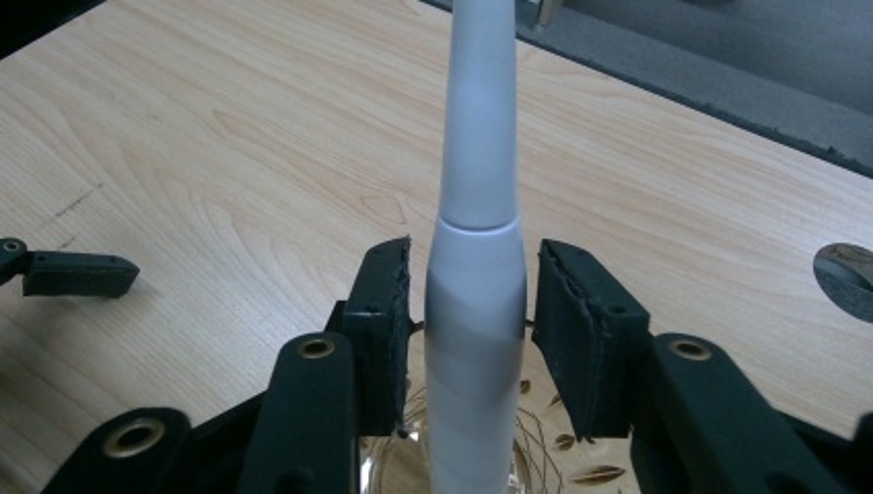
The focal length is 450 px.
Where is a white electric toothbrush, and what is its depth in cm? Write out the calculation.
Location: (476, 283)
Edge pixels: (433, 244), (521, 249)
Apparent size = √((521 - 433)² + (249 - 244)²) = 88 px
Real size ≈ 1.7 cm
Distance from the camera = focal length · real size / apparent size = 450 · 1.7 / 88 = 8.7 cm
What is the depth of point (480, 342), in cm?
9.0
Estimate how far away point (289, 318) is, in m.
0.224
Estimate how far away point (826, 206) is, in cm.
27.1
